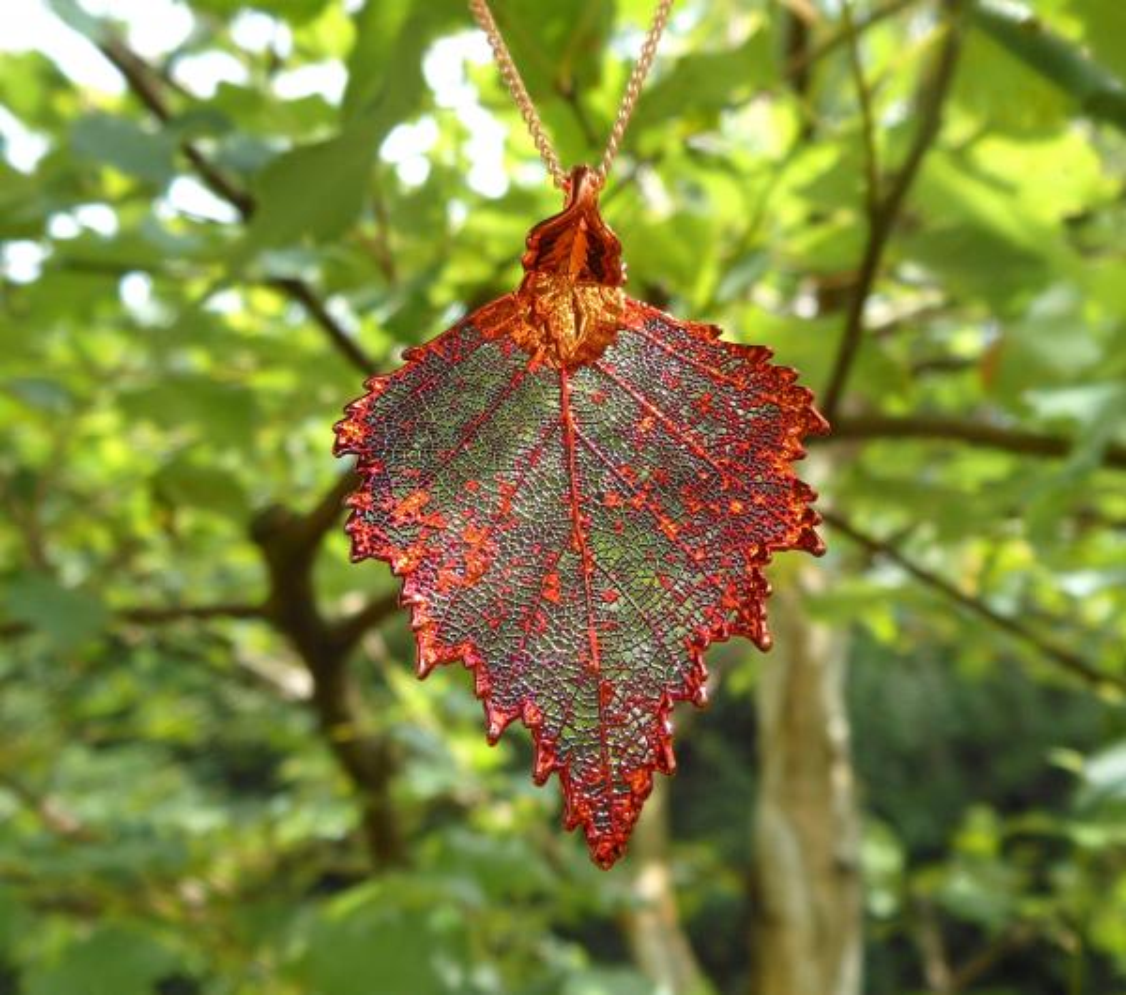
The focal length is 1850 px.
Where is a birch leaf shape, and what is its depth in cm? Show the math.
Position in the image: (584, 507)
Edge pixels: (573, 175), (607, 862)
Apparent size = sqrt((607 - 573)**2 + (862 - 175)**2) = 688 px
Physical size ~ 5.5 cm
Distance = focal length * physical size / apparent size = 1850 * 5.5 / 688 = 14.8 cm
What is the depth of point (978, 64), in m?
0.212
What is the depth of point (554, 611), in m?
0.146
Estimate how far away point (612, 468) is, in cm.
14.8
